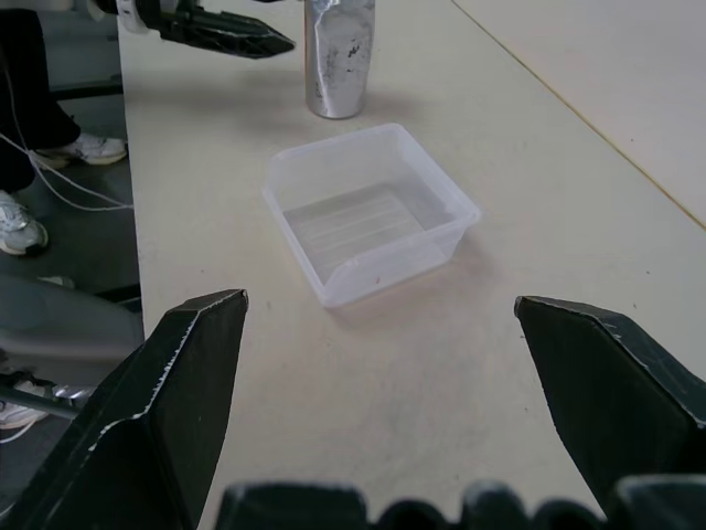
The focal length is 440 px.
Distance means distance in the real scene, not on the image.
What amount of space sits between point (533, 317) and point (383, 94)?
0.34m

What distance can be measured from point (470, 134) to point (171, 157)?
0.793 ft

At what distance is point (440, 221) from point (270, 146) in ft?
0.48

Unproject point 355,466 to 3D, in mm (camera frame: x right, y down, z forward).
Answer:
(4, 94, 203)

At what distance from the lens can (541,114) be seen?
39.5 cm

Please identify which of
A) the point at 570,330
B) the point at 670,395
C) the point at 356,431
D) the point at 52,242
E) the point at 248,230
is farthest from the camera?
the point at 52,242

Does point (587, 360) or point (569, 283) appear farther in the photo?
point (569, 283)

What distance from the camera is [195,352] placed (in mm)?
72

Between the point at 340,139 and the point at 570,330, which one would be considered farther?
the point at 340,139

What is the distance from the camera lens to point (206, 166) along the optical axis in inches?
12.68

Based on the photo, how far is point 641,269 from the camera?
0.29 metres

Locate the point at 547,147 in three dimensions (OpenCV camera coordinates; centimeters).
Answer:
(16.8, -9.8, 36.4)

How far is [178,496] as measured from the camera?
0.07 metres

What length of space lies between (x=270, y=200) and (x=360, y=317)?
98 millimetres

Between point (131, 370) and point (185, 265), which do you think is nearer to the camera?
point (131, 370)

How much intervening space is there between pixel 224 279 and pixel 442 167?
0.620ft

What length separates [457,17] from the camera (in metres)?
0.51

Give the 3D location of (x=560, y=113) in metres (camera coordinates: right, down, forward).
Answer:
(0.196, -0.139, 0.398)

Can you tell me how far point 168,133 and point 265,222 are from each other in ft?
0.40

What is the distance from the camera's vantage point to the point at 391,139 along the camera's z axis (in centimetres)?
29.6

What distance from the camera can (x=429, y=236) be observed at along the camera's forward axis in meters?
0.24

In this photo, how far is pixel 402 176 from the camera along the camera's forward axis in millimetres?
316

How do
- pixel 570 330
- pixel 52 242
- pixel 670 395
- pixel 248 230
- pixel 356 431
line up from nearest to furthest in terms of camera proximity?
pixel 670 395 → pixel 570 330 → pixel 356 431 → pixel 248 230 → pixel 52 242
